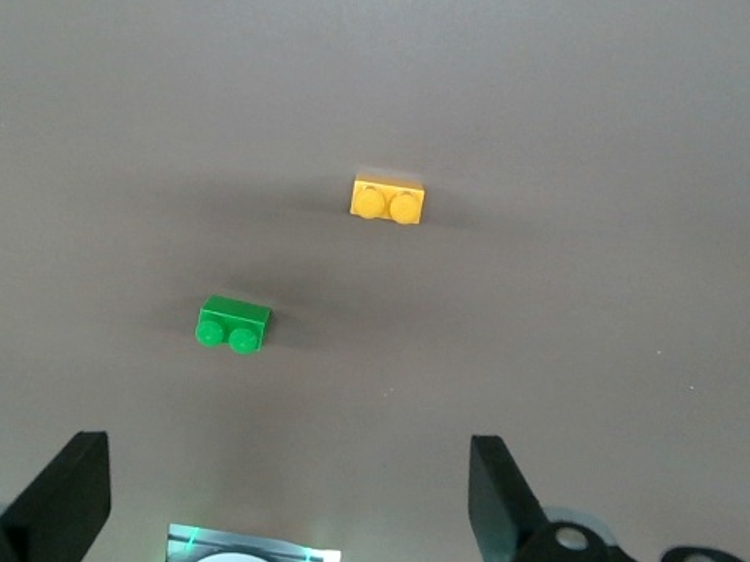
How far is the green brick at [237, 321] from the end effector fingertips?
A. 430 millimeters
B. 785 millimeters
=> A.
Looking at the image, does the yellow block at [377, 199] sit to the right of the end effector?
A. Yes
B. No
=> A.
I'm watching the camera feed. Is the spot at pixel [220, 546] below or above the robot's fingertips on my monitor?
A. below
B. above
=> A.
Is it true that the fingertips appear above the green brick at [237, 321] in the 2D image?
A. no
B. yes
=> A.
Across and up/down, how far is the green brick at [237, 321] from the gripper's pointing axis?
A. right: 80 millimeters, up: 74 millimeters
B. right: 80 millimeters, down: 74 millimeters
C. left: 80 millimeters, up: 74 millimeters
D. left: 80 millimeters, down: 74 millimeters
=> D.
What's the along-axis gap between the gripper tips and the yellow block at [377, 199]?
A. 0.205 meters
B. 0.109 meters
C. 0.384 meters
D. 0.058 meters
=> C.
